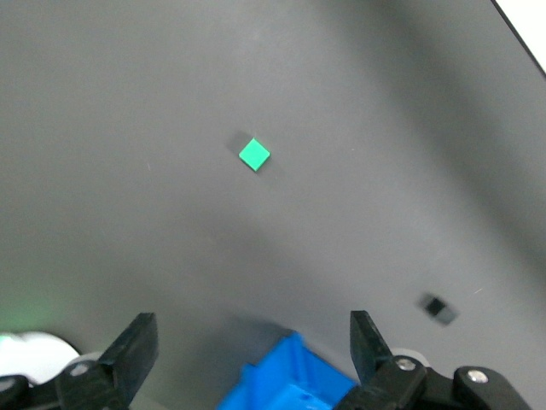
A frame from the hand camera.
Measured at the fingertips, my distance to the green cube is 40.4 cm.
